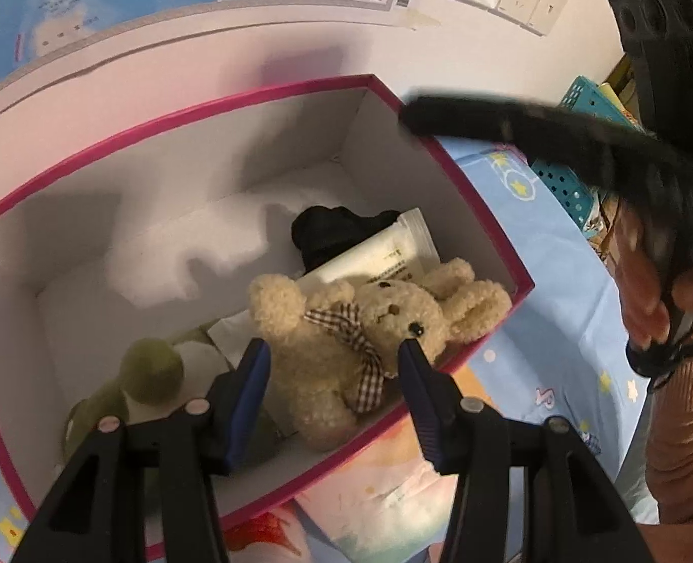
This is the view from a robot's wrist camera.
the surface at (111, 165) → the surface at (94, 416) length: 0.121 metres
farther from lens, the surface at (142, 162) or the surface at (189, 415): the surface at (142, 162)
the surface at (111, 165) distance from viewpoint: 0.118 metres
dist the surface at (447, 135) to the surface at (489, 119): 0.017 metres
the surface at (447, 135) depth from viewpoint: 0.094 metres
